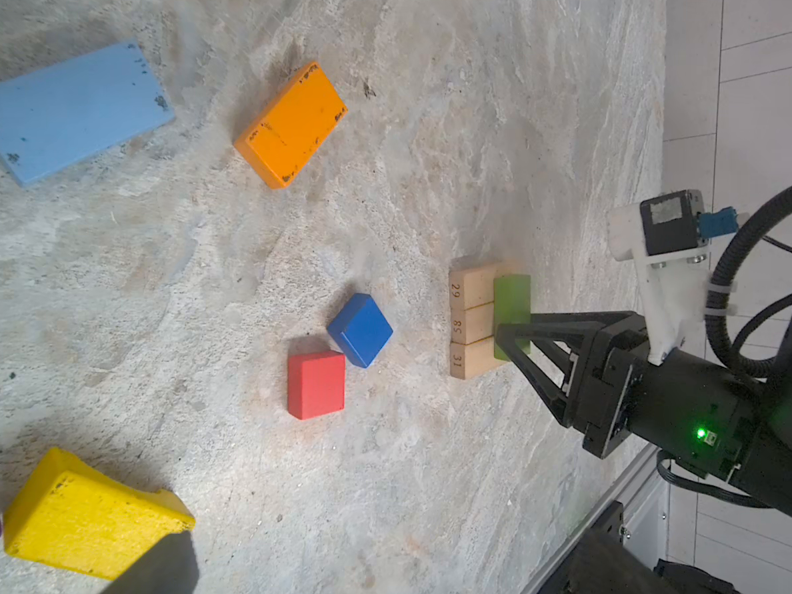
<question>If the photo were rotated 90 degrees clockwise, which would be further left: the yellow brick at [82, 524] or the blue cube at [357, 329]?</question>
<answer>the yellow brick</answer>
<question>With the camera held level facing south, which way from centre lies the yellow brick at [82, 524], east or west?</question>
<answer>east</answer>
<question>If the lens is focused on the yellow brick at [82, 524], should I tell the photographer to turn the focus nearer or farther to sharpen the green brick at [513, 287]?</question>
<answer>farther</answer>
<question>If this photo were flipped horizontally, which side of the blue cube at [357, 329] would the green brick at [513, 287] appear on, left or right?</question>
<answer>left</answer>
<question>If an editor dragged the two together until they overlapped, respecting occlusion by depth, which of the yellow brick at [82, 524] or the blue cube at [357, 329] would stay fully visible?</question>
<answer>the yellow brick</answer>
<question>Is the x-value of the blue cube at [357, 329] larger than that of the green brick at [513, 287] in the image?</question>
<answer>no</answer>
